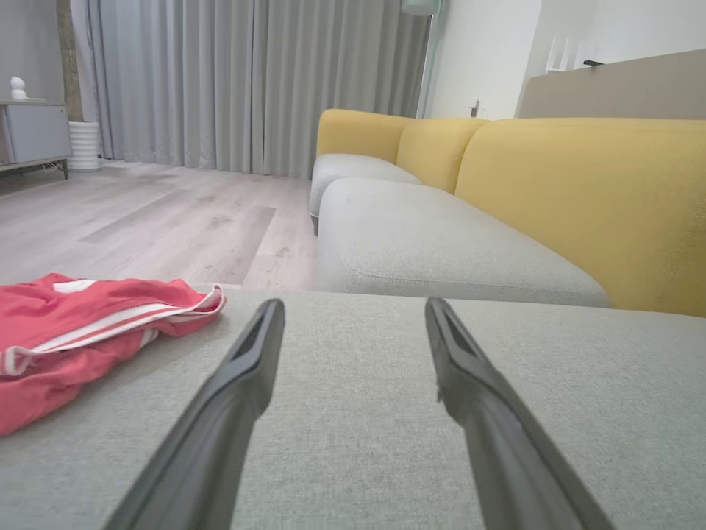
Can you tell me whether the point at (632, 467) or the point at (274, 147) is closer to the camera?
Answer: point at (632, 467)
Guess how far the point at (132, 371) is from the lens. [m] Leave out the unit.
Answer: 0.267
Measure how far the point at (632, 467) and the point at (105, 159) are from each other. [m] Leave out the unit.
Answer: 4.179
How far is the point at (274, 147) located from the point at (683, 46)? [m] Leave out the unit.
Answer: 3.013
